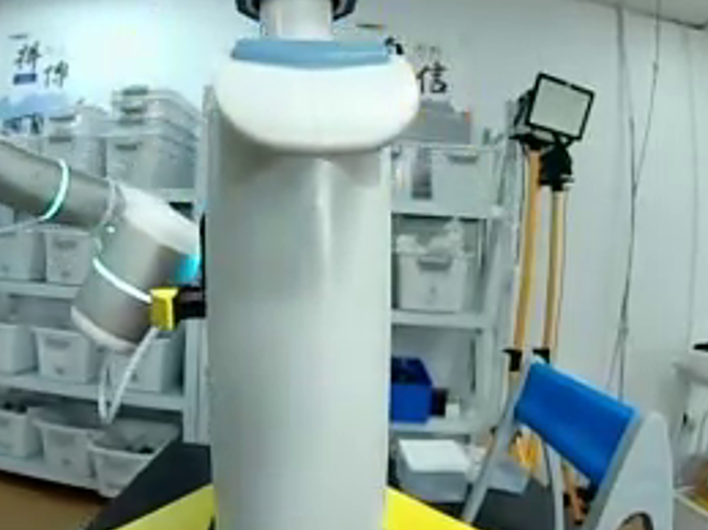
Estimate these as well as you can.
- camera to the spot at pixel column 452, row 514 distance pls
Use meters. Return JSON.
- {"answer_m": 0.821}
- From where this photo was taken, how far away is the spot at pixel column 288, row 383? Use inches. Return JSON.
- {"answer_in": 2.9}
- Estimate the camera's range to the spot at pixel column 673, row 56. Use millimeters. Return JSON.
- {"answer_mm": 2779}
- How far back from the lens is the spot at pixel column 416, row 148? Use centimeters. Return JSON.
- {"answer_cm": 224.1}
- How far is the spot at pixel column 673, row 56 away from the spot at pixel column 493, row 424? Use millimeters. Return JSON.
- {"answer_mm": 2307}
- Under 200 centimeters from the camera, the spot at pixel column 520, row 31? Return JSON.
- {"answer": false}
